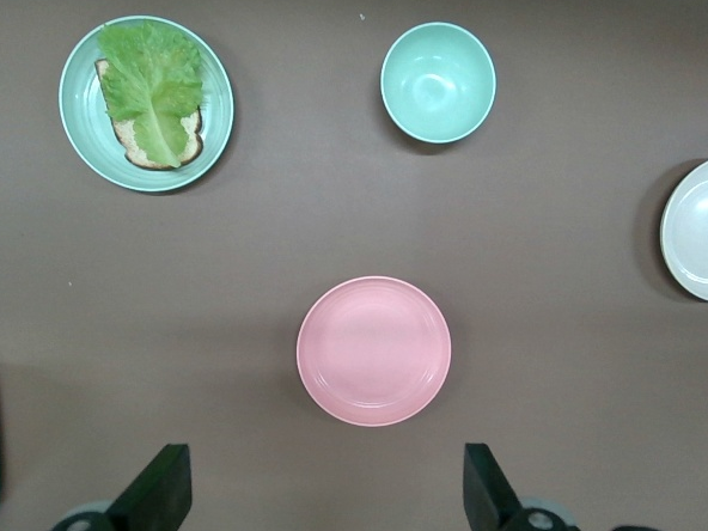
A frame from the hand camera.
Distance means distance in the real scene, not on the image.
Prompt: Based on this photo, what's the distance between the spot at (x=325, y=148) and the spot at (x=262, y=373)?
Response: 0.303 m

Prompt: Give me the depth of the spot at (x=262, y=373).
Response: 0.610 m

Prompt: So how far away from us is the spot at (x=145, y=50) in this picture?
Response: 0.540 m

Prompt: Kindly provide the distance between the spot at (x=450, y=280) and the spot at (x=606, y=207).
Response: 0.231 m

